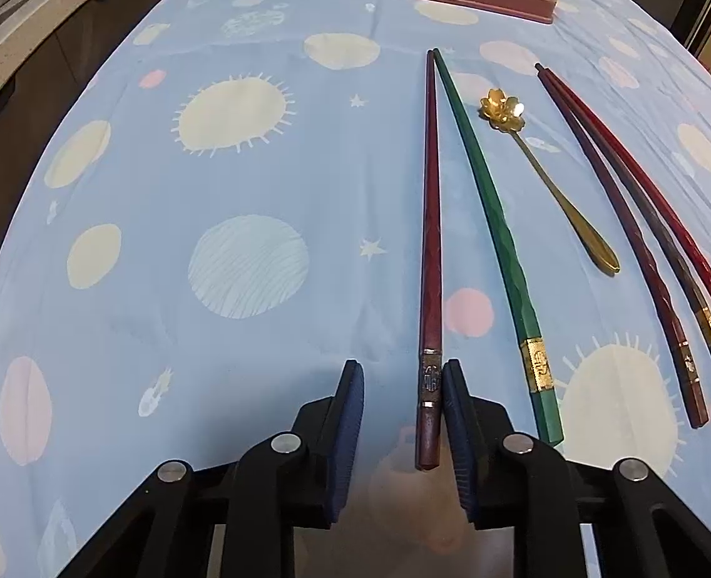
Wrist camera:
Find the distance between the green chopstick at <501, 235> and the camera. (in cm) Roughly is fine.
15 cm
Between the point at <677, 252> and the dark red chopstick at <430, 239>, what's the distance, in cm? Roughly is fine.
14 cm
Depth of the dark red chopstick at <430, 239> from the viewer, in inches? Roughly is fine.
6 in
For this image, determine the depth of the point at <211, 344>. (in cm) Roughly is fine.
13 cm
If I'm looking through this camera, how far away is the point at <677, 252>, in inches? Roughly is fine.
6 in
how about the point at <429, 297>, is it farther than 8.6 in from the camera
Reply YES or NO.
NO
